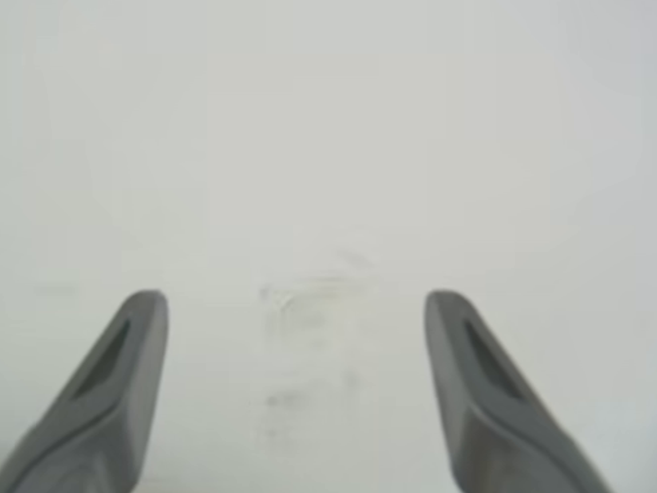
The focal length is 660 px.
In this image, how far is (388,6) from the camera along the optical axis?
46.7 centimetres

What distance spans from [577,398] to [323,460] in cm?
24.4

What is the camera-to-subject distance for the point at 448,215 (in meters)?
0.53

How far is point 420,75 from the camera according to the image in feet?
1.60

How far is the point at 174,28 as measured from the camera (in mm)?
444

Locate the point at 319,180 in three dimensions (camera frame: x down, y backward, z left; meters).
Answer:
(-0.051, -0.500, 0.008)

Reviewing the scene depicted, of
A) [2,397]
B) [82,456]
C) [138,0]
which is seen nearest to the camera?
[82,456]

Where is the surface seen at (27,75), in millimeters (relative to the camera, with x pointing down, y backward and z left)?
(-116, -432, 204)

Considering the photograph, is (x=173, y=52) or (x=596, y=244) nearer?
(x=173, y=52)

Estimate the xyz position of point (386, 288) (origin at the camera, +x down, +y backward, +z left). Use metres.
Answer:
(0.034, -0.543, -0.047)

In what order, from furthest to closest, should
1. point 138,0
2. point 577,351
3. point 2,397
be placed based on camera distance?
point 577,351 > point 2,397 > point 138,0

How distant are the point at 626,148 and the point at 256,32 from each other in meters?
0.31

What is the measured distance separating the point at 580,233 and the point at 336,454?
28.6 centimetres

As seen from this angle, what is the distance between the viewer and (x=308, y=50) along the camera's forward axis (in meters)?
0.47

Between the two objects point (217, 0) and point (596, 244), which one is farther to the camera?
point (596, 244)

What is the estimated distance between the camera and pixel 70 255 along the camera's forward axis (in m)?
0.48

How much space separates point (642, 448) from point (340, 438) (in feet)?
1.02

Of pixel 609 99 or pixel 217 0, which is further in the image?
pixel 609 99

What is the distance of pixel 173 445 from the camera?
1.799 ft

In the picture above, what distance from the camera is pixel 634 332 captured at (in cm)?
60.4

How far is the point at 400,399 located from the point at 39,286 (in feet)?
1.05

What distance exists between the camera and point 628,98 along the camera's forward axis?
1.713 ft

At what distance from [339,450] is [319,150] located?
0.903 ft
